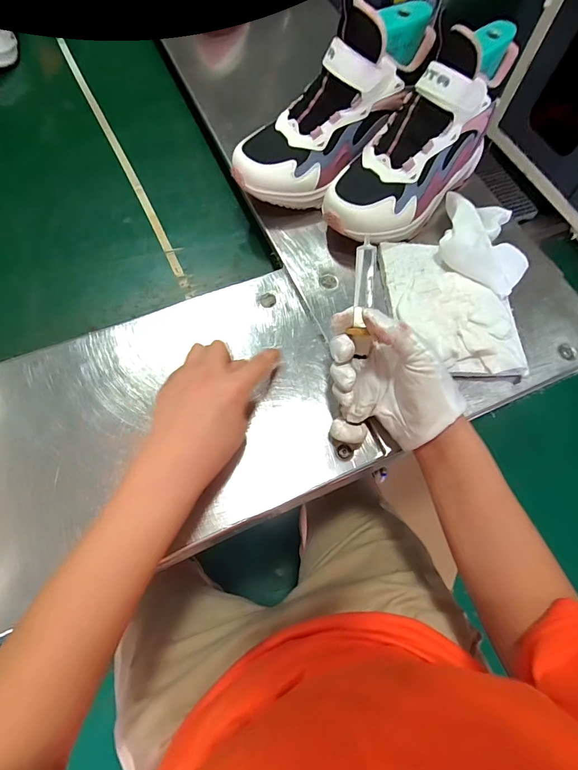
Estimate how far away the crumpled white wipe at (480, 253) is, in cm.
42.2
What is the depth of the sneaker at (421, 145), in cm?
41.6
